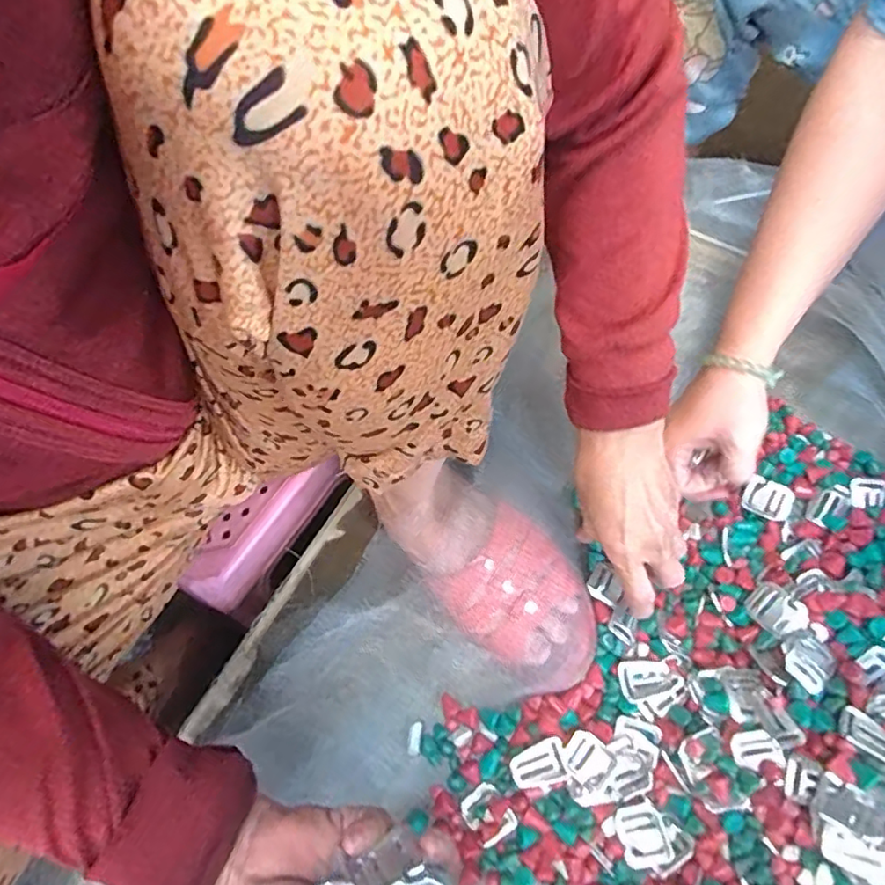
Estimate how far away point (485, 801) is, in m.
0.40
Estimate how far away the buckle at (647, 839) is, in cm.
38.5
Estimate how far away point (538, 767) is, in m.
0.41
